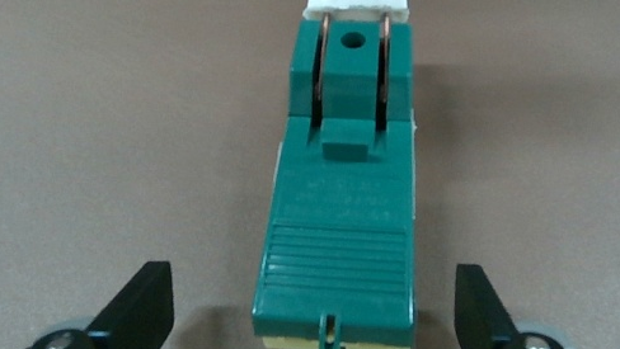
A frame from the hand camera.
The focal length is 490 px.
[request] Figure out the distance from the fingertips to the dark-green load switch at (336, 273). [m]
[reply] 0.03
